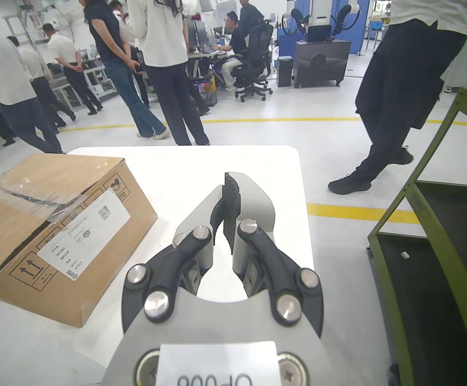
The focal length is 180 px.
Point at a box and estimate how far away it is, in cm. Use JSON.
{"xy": [75, 216], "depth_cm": 24.4}
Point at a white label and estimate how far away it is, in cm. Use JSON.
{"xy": [81, 240], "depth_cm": 25.6}
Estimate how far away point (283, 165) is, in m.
0.494
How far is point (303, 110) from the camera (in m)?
2.334
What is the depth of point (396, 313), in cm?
55.3
